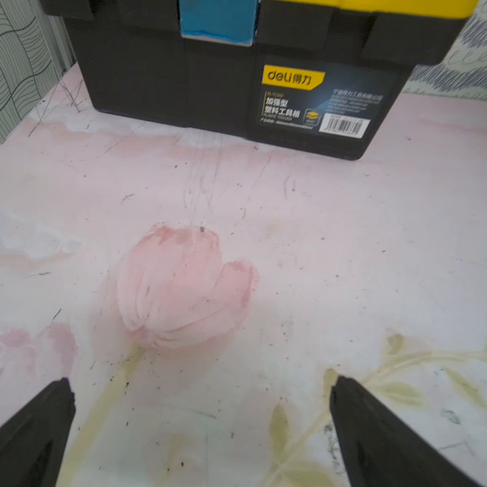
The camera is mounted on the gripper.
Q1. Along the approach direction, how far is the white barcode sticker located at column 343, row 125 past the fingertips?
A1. 23.1 centimetres forward.

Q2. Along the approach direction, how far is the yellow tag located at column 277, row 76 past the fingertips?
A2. 23.3 centimetres forward.

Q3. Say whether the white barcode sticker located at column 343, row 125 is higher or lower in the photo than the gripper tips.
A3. The white barcode sticker located at column 343, row 125 is higher in the photo.

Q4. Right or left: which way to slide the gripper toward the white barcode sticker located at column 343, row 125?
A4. Right, as far as I can tell.

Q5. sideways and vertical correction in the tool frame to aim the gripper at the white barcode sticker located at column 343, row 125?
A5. The gripper should go 14.0 centimetres to the right and 5.9 centimetres up.

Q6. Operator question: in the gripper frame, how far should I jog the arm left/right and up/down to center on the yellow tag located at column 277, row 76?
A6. The alignment correction needed for the yellow tag located at column 277, row 76 in the gripper's own frame is 7.1 centimetres to the right and 9.9 centimetres up.

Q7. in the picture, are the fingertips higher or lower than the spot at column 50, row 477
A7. In the picture, the fingertips appear higher than the spot at column 50, row 477.

